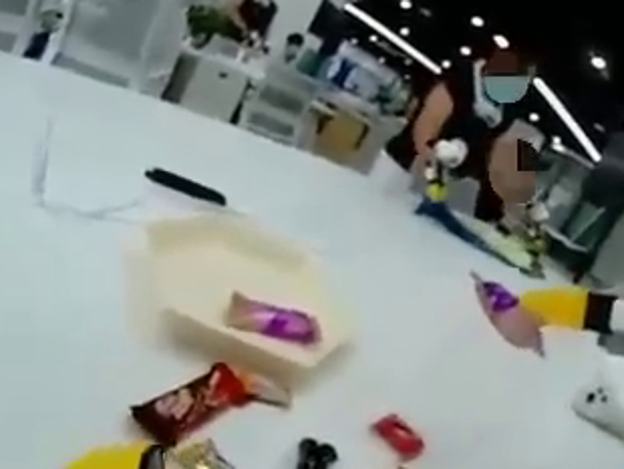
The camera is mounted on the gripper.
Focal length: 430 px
Which of these two is further from the camera: the spot at pixel (83, 170), the spot at pixel (262, 23)? The spot at pixel (262, 23)
Are the camera and the spot at pixel (572, 431) more than 20 cm apart? Yes or no? Yes
Camera-to-spot at pixel (63, 158) range? 46.7 cm
